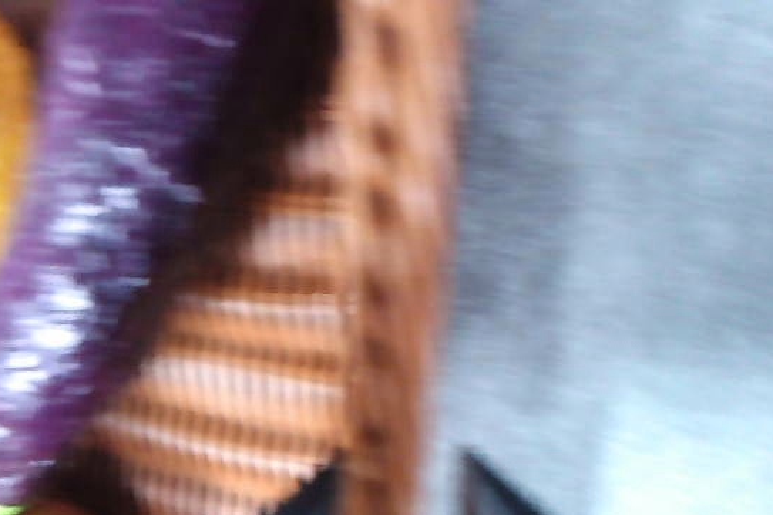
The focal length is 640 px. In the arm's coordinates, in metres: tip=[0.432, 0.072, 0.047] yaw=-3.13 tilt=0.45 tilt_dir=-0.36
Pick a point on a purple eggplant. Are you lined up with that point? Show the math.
Purple eggplant: at (138, 70)
Where the gripper would land: (463, 419)
Error right in the picture ≈ -0.034 m
Error up in the picture ≈ 0.073 m
Picture right, in the arm's axes = (cos(yaw), sin(yaw)) = (cos(-3.13), sin(-3.13)) = (-1.000, -0.012)
Picture up, in the arm's axes = (-sin(yaw), cos(yaw)) = (0.012, -1.000)
Move = error right × picture right + error up × picture up = -0.034 × (-1.000, -0.012) + 0.073 × (0.012, -1.000) = (0.035, -0.073) m
New position = tip + move = (0.432, 0.072) + (0.035, -0.073) = (0.467, -0.001) m
Distance to move = √(0.035² + (-0.073)²) = 0.081 m
Lined up (within 0.02 m)? 0.081 ≥ 0.02, so no
